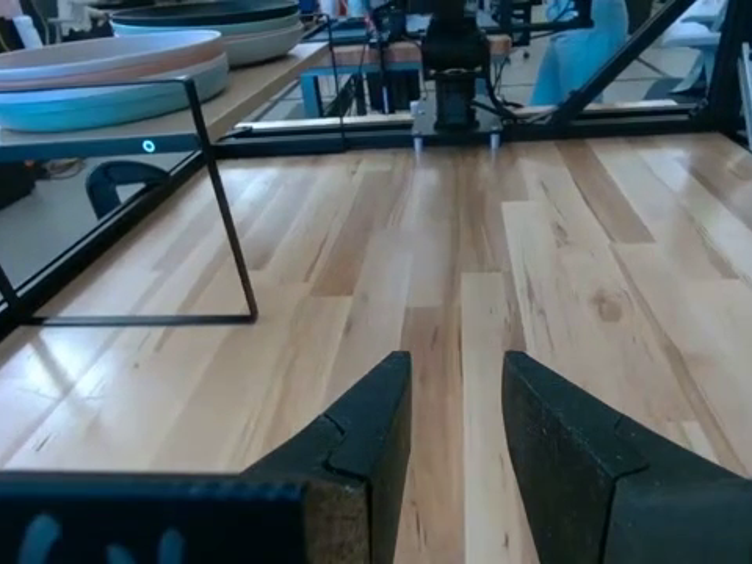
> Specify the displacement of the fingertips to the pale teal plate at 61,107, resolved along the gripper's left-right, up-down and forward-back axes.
Left: 23.9 cm, up: 5.4 cm, forward: 24.5 cm.
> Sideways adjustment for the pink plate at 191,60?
Left: 17.7 cm.
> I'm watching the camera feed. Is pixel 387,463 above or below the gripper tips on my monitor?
Below.
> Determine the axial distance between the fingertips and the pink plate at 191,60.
30.8 cm.
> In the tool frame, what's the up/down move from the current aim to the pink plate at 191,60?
Up: 8.6 cm.
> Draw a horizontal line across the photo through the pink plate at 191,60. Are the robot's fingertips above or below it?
Below.
